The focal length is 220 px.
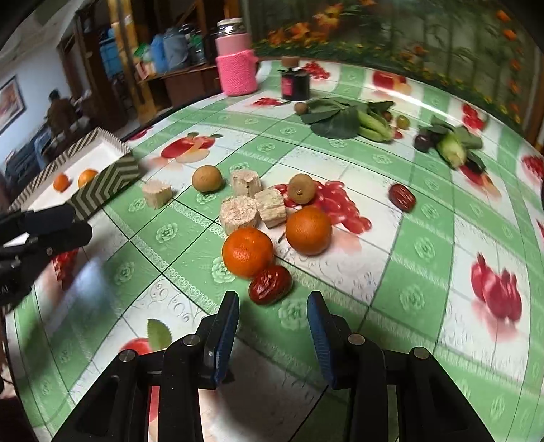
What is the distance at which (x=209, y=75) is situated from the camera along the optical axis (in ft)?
3.870

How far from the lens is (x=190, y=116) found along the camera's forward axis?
14.63 inches

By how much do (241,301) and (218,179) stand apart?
11.4 centimetres

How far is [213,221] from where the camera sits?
18.2cm

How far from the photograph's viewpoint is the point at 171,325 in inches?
4.73

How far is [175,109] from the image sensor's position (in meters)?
0.399

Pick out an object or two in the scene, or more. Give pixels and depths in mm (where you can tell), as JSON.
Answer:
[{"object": "red date", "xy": [270, 285], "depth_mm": 121}, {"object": "person", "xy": [58, 111]}]

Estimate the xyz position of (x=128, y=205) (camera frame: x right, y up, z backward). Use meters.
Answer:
(-0.158, 0.021, -0.208)

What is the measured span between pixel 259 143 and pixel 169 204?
0.132m

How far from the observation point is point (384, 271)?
14.1 cm

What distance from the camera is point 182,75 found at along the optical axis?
1.201 metres

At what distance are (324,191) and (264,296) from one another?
0.116 metres

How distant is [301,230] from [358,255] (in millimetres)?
49

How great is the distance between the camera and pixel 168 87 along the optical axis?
4.362 feet

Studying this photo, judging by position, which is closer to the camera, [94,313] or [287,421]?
[287,421]

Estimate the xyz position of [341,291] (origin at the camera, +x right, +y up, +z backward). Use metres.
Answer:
(0.046, -0.045, -0.133)

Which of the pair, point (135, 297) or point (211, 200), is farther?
point (211, 200)

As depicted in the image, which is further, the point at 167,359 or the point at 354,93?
the point at 354,93
